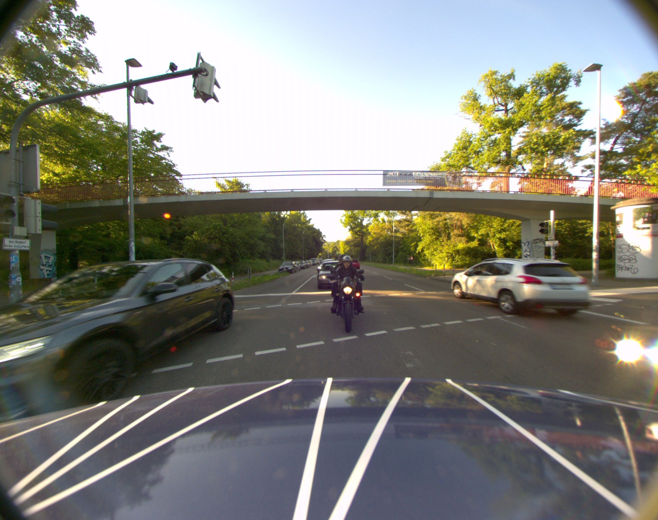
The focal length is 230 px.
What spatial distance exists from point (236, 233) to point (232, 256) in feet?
14.5

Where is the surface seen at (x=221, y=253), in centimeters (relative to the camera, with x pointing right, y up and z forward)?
(-956, 83, 2028)

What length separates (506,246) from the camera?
24413 mm

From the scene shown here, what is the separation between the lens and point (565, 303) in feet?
15.5

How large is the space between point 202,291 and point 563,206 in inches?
799

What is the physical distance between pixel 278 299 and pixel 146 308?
6.76 meters

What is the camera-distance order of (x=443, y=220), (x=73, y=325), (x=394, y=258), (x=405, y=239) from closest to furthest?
(x=73, y=325) < (x=443, y=220) < (x=405, y=239) < (x=394, y=258)

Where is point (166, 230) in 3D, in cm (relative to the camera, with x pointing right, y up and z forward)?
(-2078, 411, 2935)

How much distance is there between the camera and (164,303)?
3.36 m

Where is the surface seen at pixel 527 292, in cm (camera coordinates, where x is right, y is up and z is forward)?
(480, -72, 561)

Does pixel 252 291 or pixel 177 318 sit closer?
pixel 177 318

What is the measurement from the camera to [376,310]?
720cm

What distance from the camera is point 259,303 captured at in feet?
30.3

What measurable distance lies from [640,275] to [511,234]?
1336 cm

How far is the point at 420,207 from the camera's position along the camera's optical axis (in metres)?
15.5

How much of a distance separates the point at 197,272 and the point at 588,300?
781cm

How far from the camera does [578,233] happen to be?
24820 mm

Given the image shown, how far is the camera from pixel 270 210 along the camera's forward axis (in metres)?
16.6

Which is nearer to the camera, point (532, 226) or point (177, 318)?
point (177, 318)

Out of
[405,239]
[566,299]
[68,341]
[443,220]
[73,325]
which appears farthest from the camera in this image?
[405,239]

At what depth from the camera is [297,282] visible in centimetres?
1685

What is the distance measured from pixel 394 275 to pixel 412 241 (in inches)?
582

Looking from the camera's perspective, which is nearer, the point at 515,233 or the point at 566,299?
the point at 566,299
